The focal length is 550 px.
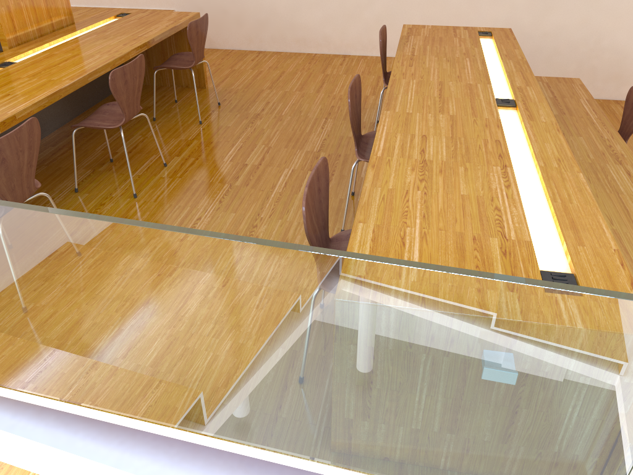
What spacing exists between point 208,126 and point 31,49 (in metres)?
1.20

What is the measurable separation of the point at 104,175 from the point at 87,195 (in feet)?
0.79

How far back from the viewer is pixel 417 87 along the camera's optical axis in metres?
2.77

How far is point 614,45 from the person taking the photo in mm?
5090

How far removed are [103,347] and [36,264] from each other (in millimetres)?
316

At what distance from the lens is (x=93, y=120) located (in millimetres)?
3033

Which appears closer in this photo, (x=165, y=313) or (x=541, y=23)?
(x=165, y=313)

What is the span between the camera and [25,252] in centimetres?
151

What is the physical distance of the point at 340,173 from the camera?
3310 millimetres

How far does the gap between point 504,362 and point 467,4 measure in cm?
469

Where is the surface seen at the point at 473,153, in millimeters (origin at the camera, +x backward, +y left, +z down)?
(-2101, -601, -323)

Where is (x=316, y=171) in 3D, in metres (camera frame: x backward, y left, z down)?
(-1.79, 0.00, -0.22)

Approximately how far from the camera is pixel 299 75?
500 centimetres

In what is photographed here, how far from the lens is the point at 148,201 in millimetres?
3022

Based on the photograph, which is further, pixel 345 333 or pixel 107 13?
pixel 107 13

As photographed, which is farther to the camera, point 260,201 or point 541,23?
point 541,23

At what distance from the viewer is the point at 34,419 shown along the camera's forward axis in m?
2.03

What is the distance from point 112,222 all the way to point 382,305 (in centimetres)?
69

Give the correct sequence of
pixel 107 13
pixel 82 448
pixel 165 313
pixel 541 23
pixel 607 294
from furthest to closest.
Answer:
pixel 541 23 → pixel 107 13 → pixel 82 448 → pixel 165 313 → pixel 607 294

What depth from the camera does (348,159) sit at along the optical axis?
11.4ft

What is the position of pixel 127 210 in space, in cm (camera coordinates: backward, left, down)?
(-294, 102, -14)

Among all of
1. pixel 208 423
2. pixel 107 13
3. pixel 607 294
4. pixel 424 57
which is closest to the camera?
pixel 607 294

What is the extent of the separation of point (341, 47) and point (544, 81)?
7.62ft
